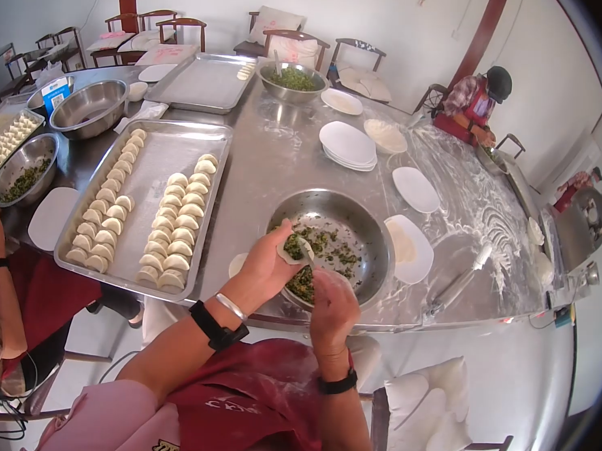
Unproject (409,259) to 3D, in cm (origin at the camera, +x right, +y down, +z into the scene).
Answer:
(29.2, 9.0, 61.6)

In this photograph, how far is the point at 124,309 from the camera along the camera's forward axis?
767 mm

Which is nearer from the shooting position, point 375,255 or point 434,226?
point 375,255

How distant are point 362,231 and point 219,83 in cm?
80.3

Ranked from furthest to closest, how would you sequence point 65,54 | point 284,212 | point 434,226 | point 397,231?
point 65,54 → point 434,226 → point 397,231 → point 284,212

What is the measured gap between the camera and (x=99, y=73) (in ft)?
2.449

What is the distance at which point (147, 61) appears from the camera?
112.2 centimetres

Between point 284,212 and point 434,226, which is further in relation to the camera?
point 434,226

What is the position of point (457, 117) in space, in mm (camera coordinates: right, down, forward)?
(1043, -665, 1262)

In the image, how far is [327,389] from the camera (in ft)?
1.033

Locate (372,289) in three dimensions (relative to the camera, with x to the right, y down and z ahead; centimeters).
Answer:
(14.7, 12.8, 47.9)

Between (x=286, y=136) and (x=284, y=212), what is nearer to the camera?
(x=284, y=212)

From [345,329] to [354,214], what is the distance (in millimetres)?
315

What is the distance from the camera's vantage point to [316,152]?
74.9cm

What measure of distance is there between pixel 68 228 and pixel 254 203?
0.462 m

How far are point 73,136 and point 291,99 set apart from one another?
32.46 inches

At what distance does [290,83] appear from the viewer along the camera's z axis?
90.1 cm

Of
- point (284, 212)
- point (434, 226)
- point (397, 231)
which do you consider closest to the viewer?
point (284, 212)

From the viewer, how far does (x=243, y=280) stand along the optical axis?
1.029ft

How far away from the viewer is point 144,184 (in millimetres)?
525

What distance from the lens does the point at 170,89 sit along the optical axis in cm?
75.2

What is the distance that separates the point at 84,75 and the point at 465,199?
184.7 cm

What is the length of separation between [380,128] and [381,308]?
660mm
